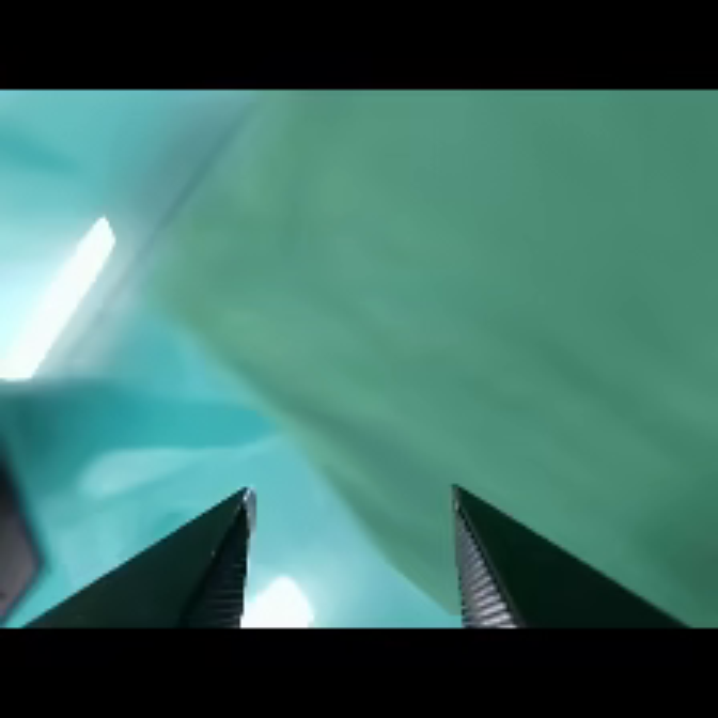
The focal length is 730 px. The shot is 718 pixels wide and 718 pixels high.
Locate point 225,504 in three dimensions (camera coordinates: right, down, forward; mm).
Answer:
(-18, 23, 157)

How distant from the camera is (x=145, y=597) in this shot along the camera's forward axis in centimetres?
11.4

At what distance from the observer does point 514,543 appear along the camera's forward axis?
0.134 meters

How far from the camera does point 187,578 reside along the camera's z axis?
12.3 cm

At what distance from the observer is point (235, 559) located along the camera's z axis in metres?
0.150

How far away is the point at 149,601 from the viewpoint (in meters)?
0.113

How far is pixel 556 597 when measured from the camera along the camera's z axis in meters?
0.111

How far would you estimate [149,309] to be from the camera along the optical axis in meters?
0.365

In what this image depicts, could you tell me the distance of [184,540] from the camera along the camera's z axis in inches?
5.40

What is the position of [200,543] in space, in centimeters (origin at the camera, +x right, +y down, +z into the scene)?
(-2.1, 2.7, 13.6)

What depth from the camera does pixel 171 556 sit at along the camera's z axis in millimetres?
129
